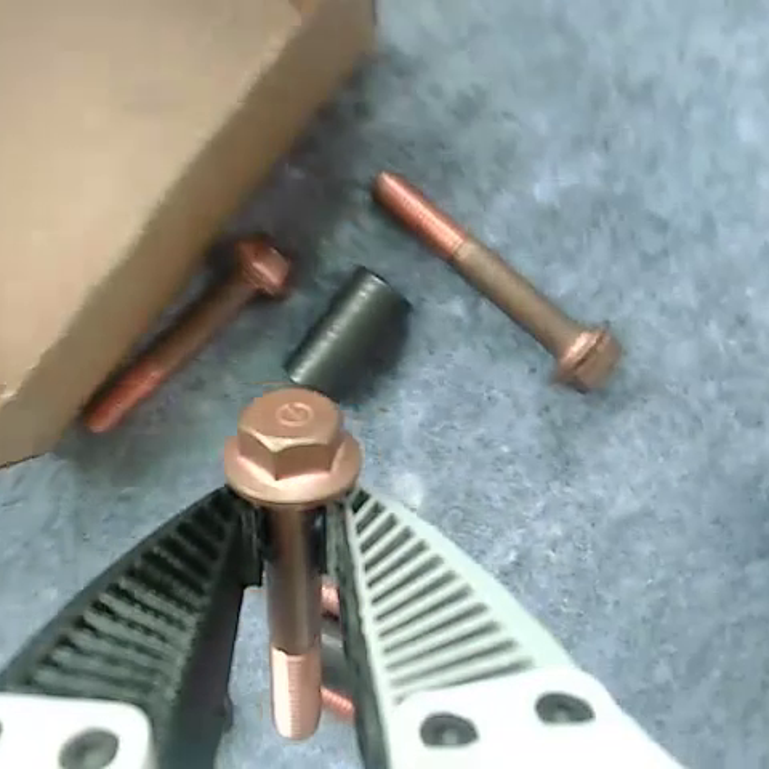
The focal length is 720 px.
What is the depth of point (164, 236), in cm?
16.3
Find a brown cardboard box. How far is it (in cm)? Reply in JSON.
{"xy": [23, 167], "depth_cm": 20.5}
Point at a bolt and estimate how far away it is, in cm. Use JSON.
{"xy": [587, 353], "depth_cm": 17.6}
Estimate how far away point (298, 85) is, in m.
0.164
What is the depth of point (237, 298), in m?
0.192
